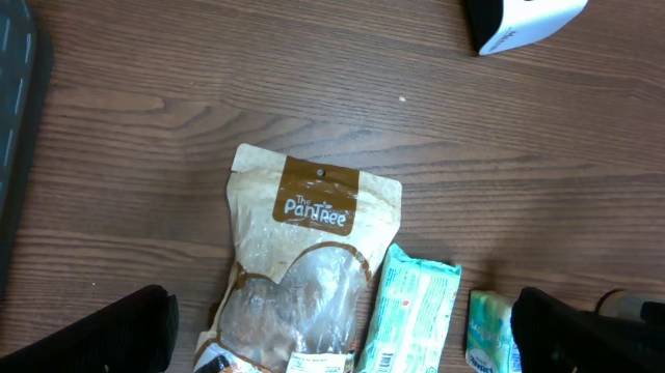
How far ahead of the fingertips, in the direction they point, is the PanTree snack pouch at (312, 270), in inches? Roughly 6.0 inches.
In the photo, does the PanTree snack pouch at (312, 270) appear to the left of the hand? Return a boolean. True
